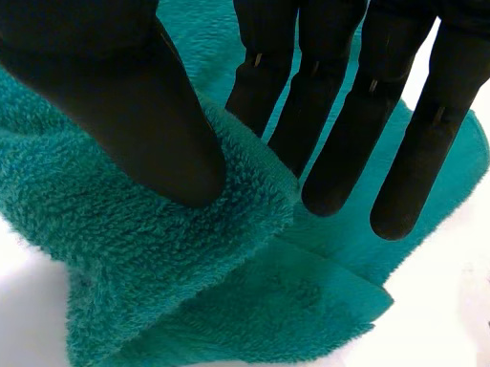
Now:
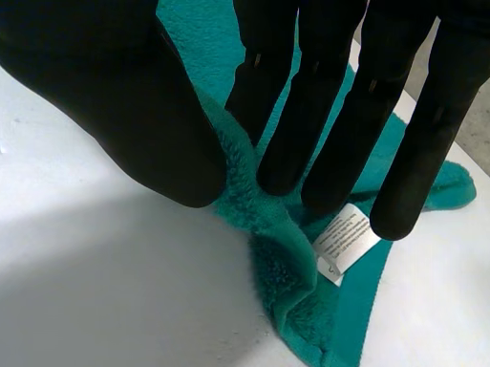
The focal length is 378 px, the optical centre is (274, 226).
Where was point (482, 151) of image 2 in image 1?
out of view
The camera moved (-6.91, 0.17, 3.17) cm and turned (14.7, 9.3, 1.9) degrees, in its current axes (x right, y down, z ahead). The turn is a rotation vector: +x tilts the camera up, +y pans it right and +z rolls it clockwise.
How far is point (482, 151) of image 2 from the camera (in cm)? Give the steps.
In image 1: out of view, so can't triangulate
Depth ≈ 58.7 cm
